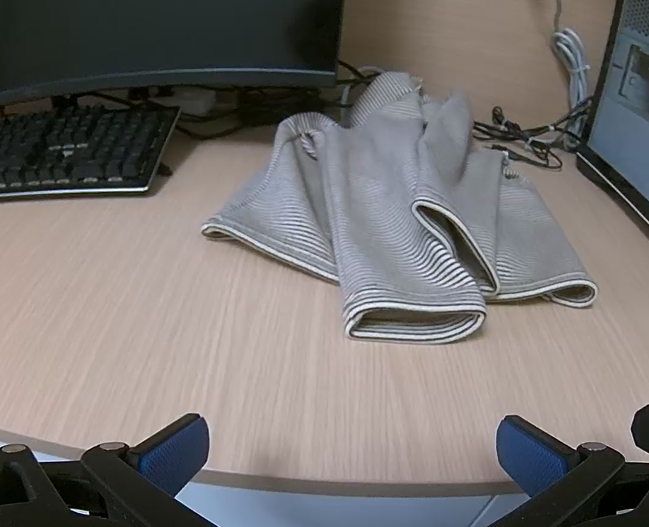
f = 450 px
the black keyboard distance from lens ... 40 centimetres
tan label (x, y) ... not visible
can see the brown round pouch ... no
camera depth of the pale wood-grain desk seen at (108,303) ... 29 centimetres
